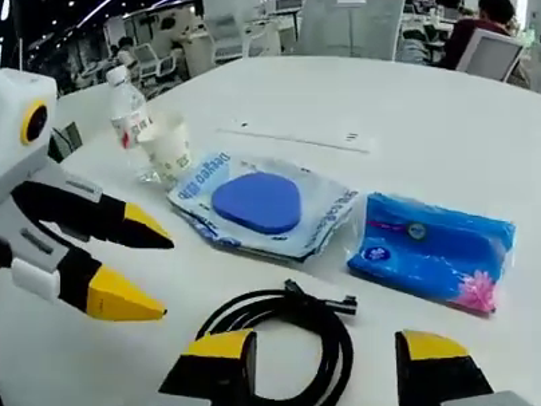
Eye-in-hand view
Quick one: the spot at pixel (492, 40) nearer the lens than the spot at pixel (204, 30)? Yes or no?

yes

Quick one: the spot at pixel (177, 144) nearer the lens than the spot at pixel (522, 114)? Yes or no?

yes

Quick one: the spot at pixel (299, 38) nearer the lens than the spot at pixel (520, 296)? Yes or no?

no

I want to know how far the spot at pixel (397, 178) is from the camera. Reply in plain English.

In this image, the depth of the spot at pixel (397, 178) is roughly 331 mm.

How far is the spot at pixel (397, 178) located from the spot at pixel (204, 30)? Reply in plain English.

The distance separating the spot at pixel (397, 178) and the spot at pixel (204, 30) is roughly 4419 mm.

If you measured straight from the spot at pixel (520, 296) to the spot at pixel (492, 40) with a ruler, what would you get? Reply in plain English.

Taking depth into account, the spot at pixel (520, 296) and the spot at pixel (492, 40) are 1334 mm apart.

